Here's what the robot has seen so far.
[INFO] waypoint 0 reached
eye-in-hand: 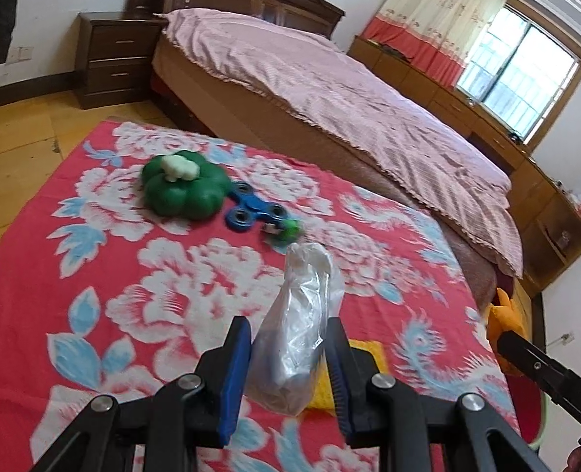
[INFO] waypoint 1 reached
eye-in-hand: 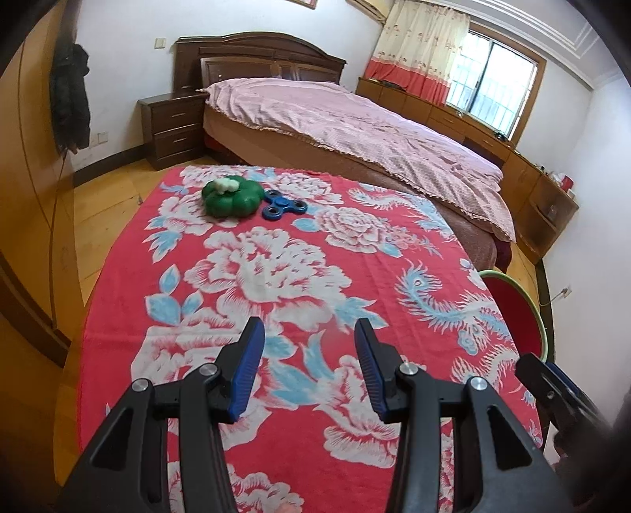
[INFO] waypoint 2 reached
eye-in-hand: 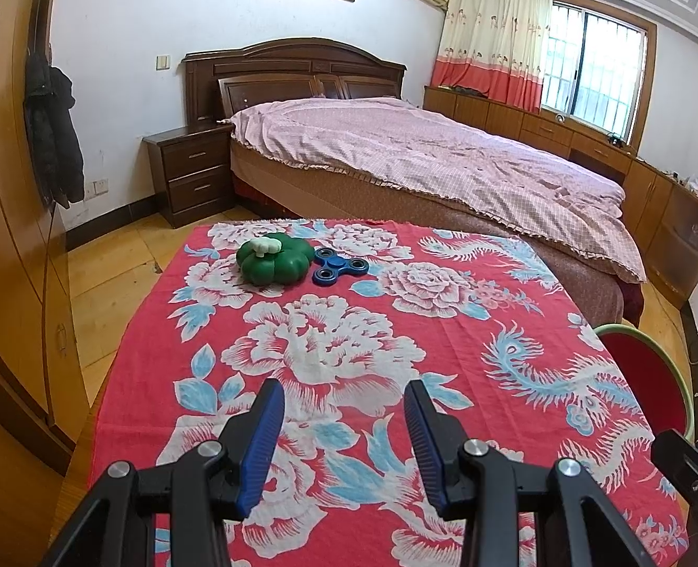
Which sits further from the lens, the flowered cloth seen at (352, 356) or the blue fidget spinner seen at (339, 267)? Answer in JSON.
{"value": "blue fidget spinner"}
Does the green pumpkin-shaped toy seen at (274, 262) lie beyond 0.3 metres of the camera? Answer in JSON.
{"value": true}
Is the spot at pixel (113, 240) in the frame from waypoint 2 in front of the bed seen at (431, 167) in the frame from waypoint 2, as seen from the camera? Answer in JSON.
{"value": false}
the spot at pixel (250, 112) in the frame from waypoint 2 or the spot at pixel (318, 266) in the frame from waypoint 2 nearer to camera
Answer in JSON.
{"value": "spot at pixel (318, 266) in the frame from waypoint 2"}
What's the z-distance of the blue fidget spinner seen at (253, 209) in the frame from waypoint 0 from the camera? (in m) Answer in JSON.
{"value_m": 0.309}
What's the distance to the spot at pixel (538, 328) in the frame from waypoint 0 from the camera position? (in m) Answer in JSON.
{"value_m": 1.503}
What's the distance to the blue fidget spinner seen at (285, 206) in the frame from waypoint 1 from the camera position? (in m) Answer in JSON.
{"value_m": 0.354}
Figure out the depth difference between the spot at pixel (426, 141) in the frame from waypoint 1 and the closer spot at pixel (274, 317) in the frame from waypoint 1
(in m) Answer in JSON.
{"value_m": 1.107}
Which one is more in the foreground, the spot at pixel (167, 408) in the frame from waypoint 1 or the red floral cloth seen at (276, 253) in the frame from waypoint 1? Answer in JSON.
{"value": "spot at pixel (167, 408) in the frame from waypoint 1"}
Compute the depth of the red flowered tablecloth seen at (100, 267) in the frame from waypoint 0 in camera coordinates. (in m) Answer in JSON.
{"value_m": 0.201}
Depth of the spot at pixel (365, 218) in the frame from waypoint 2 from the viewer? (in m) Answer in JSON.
{"value_m": 1.149}
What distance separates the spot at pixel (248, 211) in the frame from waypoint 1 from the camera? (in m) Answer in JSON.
{"value_m": 0.320}
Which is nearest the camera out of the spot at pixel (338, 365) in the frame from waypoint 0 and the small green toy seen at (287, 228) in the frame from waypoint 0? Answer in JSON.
{"value": "spot at pixel (338, 365) in the frame from waypoint 0"}
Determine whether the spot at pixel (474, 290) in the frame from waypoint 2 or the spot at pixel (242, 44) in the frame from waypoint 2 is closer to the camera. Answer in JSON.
{"value": "spot at pixel (474, 290) in the frame from waypoint 2"}
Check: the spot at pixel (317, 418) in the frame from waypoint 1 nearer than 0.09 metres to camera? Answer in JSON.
{"value": false}
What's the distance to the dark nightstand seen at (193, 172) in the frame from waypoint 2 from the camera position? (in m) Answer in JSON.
{"value_m": 1.526}
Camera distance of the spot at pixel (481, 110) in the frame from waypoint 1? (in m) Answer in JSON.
{"value_m": 2.299}
